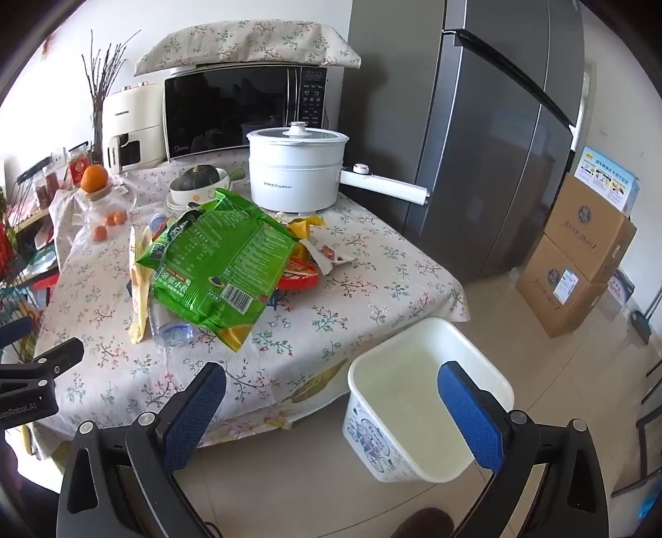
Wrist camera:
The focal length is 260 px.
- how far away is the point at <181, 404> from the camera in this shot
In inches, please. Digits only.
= 2.8
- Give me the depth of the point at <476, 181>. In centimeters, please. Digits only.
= 56.4
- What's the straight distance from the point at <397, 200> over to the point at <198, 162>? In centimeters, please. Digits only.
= 59.1
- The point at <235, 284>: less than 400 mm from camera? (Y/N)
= Y.
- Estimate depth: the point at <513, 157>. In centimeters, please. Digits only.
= 55.2
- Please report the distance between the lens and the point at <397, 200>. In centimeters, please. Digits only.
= 67.7
